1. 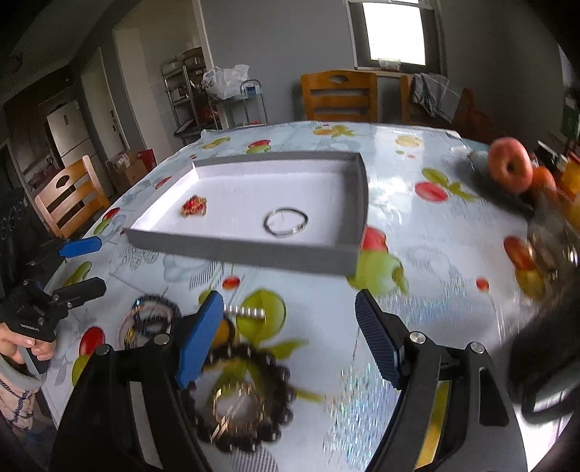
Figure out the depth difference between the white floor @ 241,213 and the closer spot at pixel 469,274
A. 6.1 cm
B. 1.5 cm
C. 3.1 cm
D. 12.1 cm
D
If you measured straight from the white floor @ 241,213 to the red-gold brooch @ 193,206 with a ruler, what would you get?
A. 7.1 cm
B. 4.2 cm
A
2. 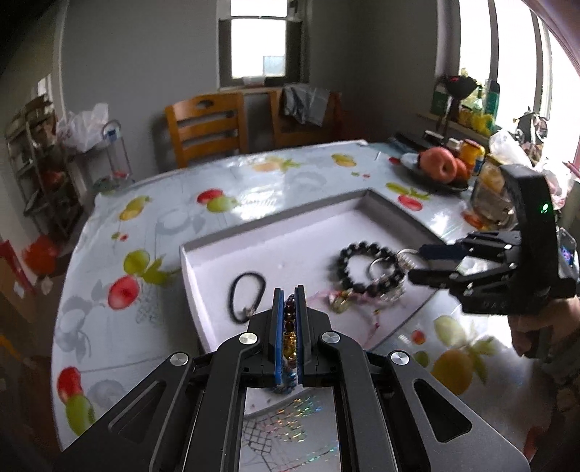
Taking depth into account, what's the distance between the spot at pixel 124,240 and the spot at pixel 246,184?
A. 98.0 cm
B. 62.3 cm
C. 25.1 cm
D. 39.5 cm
C
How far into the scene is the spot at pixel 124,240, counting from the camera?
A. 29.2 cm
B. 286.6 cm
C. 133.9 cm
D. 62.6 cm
A
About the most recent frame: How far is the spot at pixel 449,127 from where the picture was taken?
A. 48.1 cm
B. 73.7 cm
B
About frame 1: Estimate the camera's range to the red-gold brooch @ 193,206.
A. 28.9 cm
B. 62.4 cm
A
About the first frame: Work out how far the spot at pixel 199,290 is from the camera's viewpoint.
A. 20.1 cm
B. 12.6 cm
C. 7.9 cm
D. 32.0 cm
A
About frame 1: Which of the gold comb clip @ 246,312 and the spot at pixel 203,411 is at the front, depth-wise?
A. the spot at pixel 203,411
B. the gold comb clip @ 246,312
A
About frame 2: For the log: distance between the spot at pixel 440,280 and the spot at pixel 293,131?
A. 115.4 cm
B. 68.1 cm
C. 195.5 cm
A
